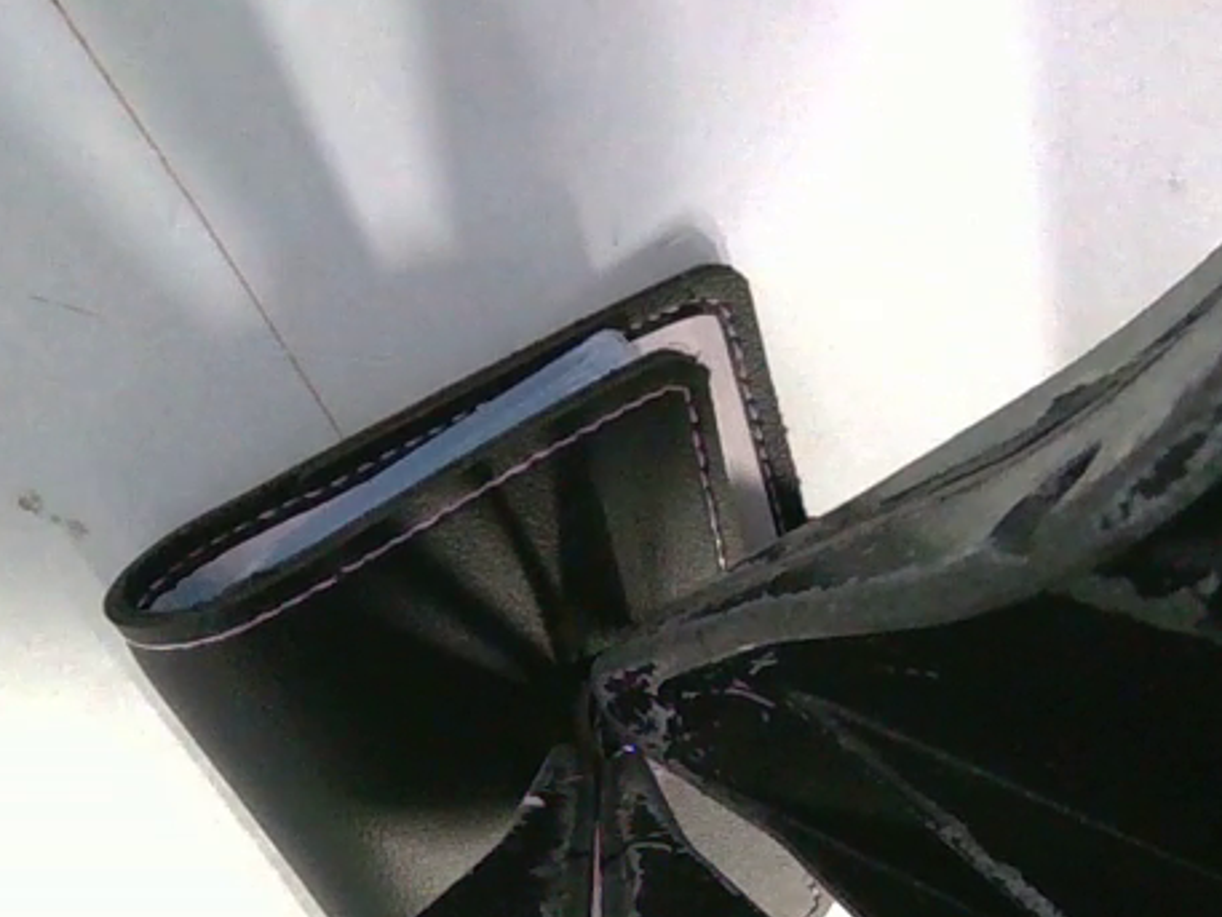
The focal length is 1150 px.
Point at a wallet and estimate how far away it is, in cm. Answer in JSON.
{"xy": [373, 618], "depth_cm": 12.8}
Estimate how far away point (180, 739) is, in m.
0.139
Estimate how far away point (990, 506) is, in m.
0.081
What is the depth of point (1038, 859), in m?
0.097
